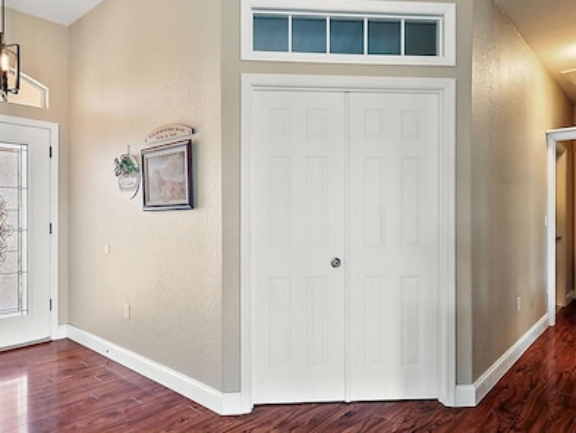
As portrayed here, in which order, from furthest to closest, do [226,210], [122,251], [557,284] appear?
[557,284] → [122,251] → [226,210]

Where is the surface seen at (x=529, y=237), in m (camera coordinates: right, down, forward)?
(2.33, 0.20, 4.28)

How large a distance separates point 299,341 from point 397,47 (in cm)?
201

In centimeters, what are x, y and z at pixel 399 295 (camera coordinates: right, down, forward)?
(73, 52, 291)

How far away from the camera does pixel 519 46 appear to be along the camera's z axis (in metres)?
3.86

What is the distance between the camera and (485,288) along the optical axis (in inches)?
124

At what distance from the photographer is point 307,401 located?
9.50ft

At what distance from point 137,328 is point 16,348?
1468 millimetres

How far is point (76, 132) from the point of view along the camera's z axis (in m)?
4.41

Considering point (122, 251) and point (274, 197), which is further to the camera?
point (122, 251)

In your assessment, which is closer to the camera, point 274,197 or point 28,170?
point 274,197

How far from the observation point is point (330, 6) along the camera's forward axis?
111 inches

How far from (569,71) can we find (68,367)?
569cm

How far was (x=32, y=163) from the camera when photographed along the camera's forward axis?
4.29 meters

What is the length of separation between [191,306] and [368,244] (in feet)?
4.20

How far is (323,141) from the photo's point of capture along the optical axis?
2.87 m

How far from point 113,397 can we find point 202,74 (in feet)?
7.50

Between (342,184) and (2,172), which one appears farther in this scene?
(2,172)

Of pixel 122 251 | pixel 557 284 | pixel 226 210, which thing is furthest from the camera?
pixel 557 284

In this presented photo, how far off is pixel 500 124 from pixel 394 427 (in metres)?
2.34

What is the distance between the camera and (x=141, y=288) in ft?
11.6

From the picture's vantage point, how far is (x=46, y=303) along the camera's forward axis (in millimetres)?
4373

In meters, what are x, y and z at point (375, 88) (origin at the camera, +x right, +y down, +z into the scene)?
(0.56, -0.82, 2.86)
